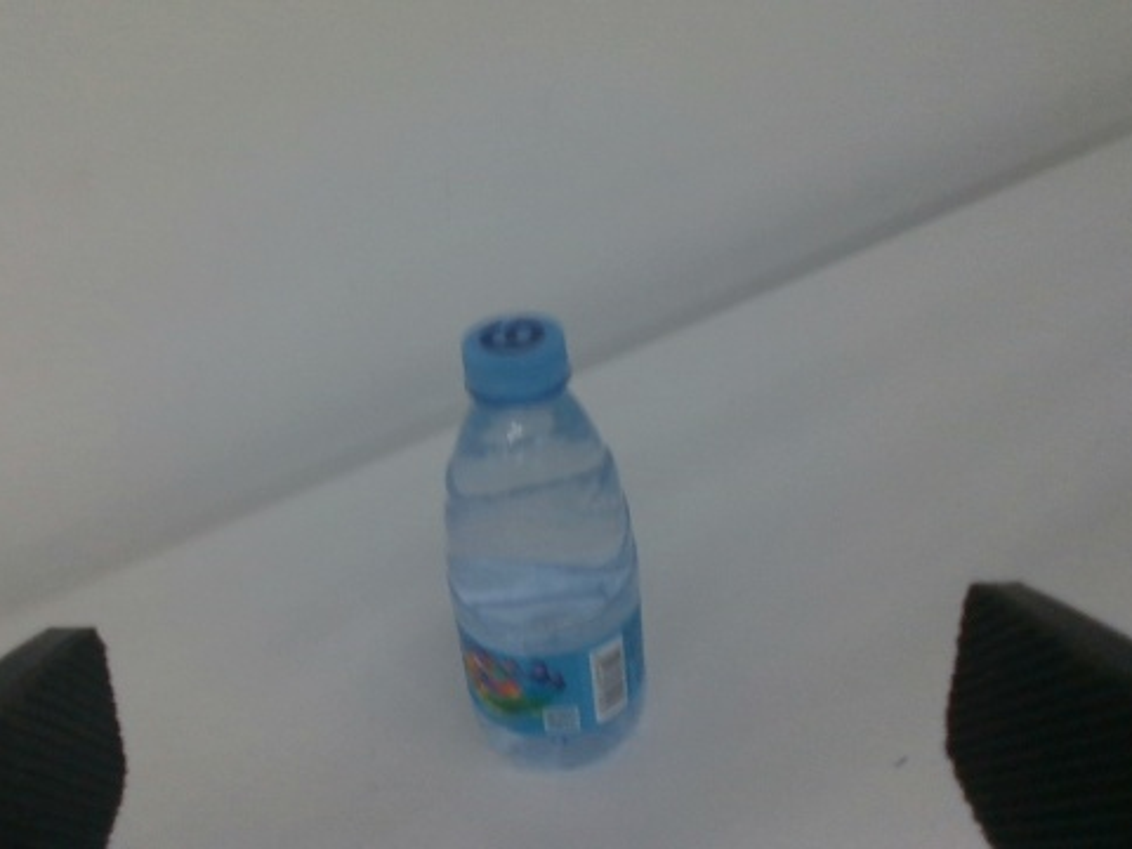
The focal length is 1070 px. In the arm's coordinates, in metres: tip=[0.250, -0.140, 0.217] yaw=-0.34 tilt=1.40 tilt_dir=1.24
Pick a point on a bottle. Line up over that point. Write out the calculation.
Bottle: pixel (543, 555)
Spot straight below the gripper: below the picture
Gap right in the picture ≈ 0.001 m
Gap up in the picture ≈ 0.175 m
Picture right, in the arm's axes = (cos(yaw), sin(yaw)) = (cos(-0.34), sin(-0.34)) = (0.943, -0.333)
Picture up, in the arm's axes = (-sin(yaw), cos(yaw)) = (0.333, 0.943)
Move = gap right × picture right + gap up × picture up = 0.001 × (0.943, -0.333) + 0.175 × (0.333, 0.943) = (0.059, 0.165) m
New position = tip + move = (0.250, -0.140) + (0.059, 0.165) = (0.309, 0.025) m
Length of the move = √(0.059² + 0.165²) = 0.175 m
Lined up already (within 0.02 m)? 0.175 ≥ 0.02, so no
